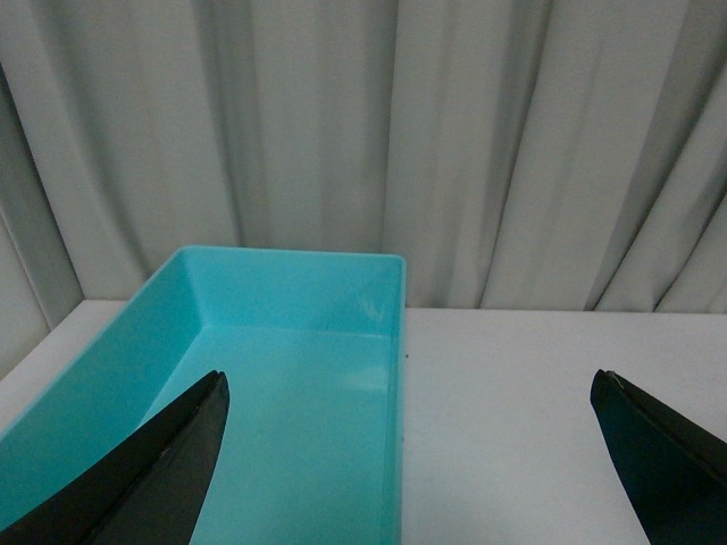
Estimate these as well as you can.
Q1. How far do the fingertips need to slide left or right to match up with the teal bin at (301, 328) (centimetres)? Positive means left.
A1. 7.9

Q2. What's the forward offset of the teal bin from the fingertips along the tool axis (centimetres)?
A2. 34.5

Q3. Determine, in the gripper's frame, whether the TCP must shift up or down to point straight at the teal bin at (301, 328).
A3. down

